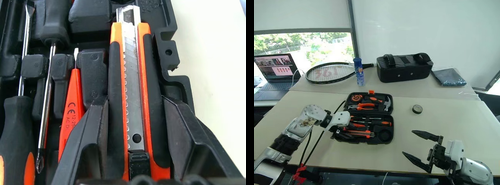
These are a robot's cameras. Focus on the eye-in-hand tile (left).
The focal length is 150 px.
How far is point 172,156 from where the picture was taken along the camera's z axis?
2.97 inches

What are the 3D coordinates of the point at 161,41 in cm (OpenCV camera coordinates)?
(2.8, -3.7, 10.8)

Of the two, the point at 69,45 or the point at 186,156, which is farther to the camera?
the point at 69,45

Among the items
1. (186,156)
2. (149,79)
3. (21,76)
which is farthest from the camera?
(21,76)

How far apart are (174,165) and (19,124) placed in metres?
0.097

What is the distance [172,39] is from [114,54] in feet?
0.188

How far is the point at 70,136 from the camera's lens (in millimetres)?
62

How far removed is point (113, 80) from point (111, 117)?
0.075 ft

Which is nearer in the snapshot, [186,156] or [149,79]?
[186,156]

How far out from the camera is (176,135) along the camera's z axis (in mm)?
71

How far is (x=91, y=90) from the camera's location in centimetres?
10.2

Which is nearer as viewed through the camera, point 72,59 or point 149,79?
point 149,79

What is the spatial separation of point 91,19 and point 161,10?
0.055 metres

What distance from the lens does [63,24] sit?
12.0 centimetres

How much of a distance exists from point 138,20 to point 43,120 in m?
0.098

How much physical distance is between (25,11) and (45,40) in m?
0.045

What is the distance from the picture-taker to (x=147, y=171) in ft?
0.254

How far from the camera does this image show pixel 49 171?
0.321ft

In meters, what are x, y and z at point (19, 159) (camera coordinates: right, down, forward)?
(-0.064, 0.041, 0.093)

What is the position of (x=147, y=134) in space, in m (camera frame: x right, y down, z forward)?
(0.014, 0.023, 0.084)

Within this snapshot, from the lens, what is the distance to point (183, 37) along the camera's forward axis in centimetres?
12.5

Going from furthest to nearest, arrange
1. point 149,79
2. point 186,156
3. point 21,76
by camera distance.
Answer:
point 21,76 → point 149,79 → point 186,156

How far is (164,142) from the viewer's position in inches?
3.25
